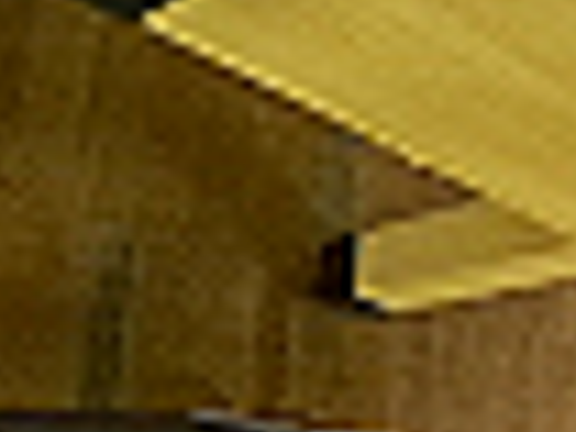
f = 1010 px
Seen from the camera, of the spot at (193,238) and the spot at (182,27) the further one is the spot at (193,238).
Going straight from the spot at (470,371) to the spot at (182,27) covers 116.0 centimetres.
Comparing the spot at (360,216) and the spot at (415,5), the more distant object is the spot at (360,216).
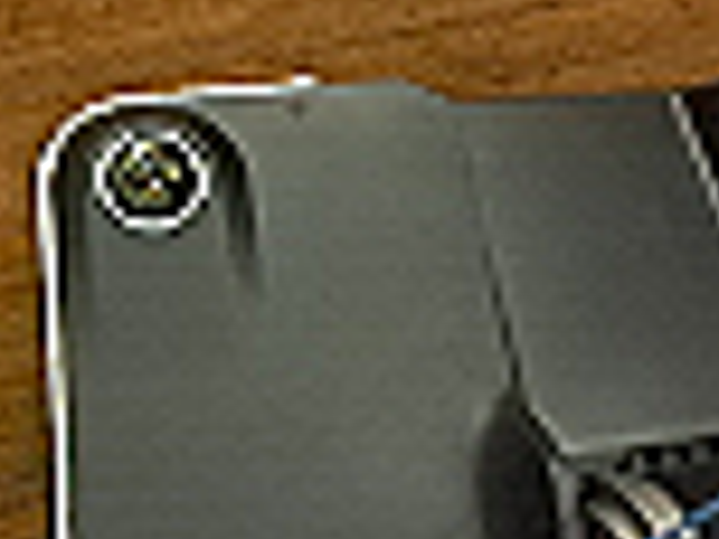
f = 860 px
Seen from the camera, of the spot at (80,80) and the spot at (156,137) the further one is the spot at (80,80).
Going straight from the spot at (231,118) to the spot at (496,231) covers 16.5 centimetres.
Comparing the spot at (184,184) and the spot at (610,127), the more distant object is the spot at (610,127).
